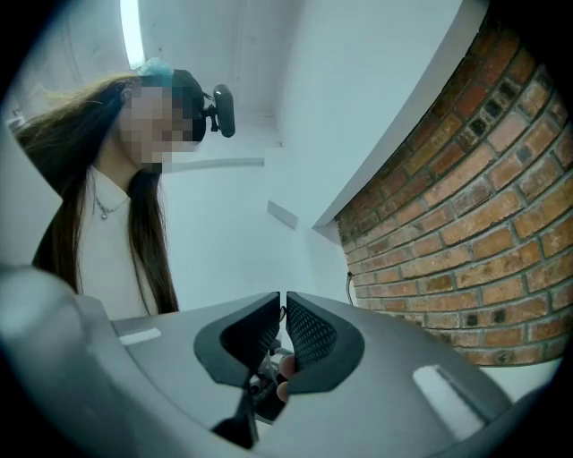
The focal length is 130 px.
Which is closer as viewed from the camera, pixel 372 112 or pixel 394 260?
pixel 372 112

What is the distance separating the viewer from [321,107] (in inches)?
19.77

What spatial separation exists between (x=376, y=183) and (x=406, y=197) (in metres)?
0.145

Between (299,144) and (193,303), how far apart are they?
118.9 centimetres

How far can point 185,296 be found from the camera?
0.624 meters

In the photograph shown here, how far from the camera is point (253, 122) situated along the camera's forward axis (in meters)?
1.410

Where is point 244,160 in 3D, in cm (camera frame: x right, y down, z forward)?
(-37.7, -58.9, 109.6)

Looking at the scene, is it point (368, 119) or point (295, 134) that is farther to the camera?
point (295, 134)

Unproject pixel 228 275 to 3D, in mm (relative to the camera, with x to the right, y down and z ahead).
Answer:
(-341, 287, 723)

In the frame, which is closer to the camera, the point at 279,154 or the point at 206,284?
the point at 206,284

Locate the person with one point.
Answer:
(116, 179)

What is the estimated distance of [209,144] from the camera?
43.63 inches

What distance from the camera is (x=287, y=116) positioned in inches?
39.02

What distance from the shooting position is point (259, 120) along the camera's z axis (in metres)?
1.461

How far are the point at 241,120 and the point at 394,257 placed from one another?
6.632 ft

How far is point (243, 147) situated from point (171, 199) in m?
0.805

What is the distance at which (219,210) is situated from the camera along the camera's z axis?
2.903 ft

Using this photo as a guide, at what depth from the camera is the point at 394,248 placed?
1.360 ft
